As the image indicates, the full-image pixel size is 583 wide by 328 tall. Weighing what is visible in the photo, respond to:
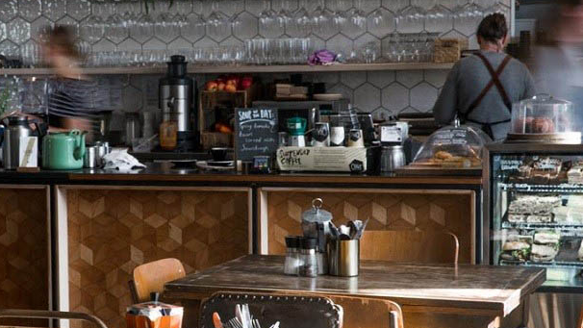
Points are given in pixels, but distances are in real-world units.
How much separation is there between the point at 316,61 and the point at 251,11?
2.60 ft

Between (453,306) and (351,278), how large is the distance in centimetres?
46

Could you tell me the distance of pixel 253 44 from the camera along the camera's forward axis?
778cm

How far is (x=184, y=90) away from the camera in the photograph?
768 cm

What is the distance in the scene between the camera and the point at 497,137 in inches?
246

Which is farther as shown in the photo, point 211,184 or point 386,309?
point 211,184

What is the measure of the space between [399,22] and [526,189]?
11.1ft

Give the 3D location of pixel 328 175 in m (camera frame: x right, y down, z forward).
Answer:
(0.17, 0.05, 4.95)

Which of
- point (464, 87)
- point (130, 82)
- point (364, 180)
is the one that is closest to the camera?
point (364, 180)

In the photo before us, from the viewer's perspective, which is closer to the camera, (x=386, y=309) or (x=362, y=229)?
(x=386, y=309)

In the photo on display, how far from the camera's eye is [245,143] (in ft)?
17.5

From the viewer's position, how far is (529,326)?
4.53 metres

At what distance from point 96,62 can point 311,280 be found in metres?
5.19

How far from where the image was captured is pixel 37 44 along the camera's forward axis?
8.40 meters

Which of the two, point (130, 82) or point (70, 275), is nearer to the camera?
point (70, 275)

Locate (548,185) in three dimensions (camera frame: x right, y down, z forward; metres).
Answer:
(1.08, 0.09, 4.52)

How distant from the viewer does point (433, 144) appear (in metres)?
4.99

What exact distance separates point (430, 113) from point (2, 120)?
9.85 ft

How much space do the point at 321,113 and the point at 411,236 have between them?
170 centimetres

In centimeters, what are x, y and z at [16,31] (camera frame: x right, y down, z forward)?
(-219, -106, 855)

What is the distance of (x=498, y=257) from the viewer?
4.64m

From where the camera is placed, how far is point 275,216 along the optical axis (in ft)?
16.9

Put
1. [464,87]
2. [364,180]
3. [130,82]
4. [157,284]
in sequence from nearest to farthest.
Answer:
1. [157,284]
2. [364,180]
3. [464,87]
4. [130,82]
